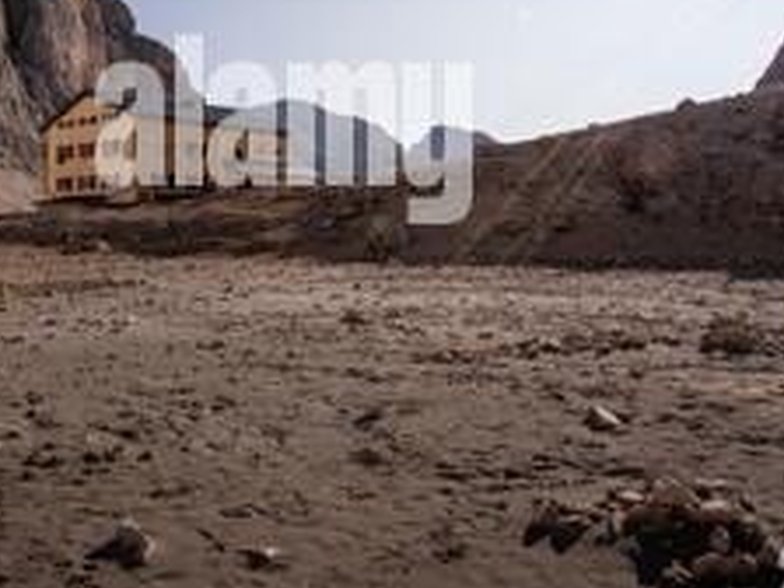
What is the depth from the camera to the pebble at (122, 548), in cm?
484.4
